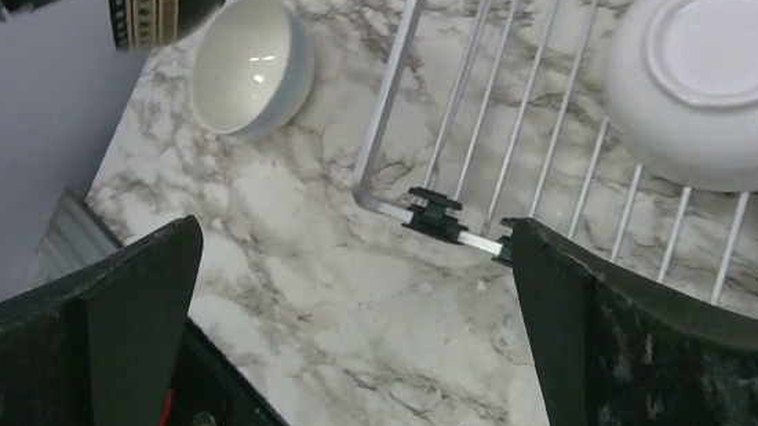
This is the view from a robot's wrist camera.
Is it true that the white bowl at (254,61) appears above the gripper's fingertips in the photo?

Yes.

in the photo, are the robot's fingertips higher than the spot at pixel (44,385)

Yes.

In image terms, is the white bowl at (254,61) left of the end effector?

Yes

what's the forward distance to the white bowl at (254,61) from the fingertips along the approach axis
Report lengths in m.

Still 0.332 metres.

